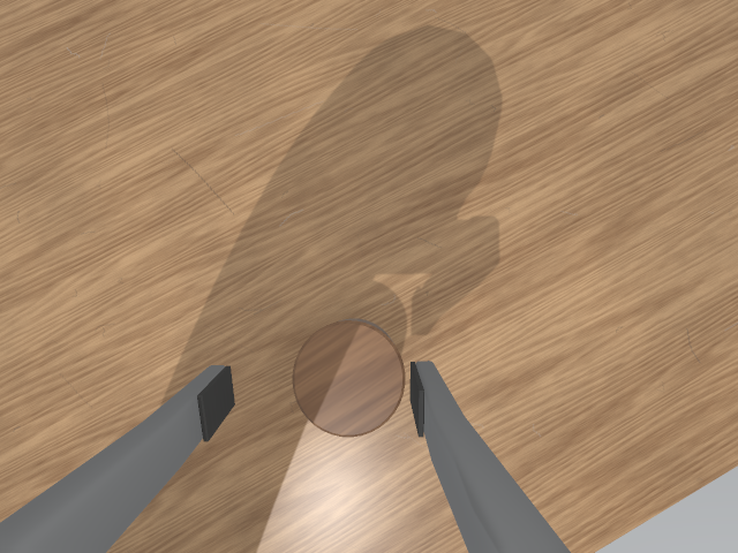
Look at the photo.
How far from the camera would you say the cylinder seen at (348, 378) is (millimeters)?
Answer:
Approximately 114 millimeters
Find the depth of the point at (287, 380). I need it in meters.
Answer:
Approximately 0.147 meters
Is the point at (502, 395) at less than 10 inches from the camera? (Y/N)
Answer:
Y
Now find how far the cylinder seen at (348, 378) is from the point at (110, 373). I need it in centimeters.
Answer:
Approximately 12.7 centimeters
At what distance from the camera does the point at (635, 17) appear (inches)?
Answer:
Approximately 6.6 inches
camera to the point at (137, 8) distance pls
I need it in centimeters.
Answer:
Approximately 17.2 centimeters
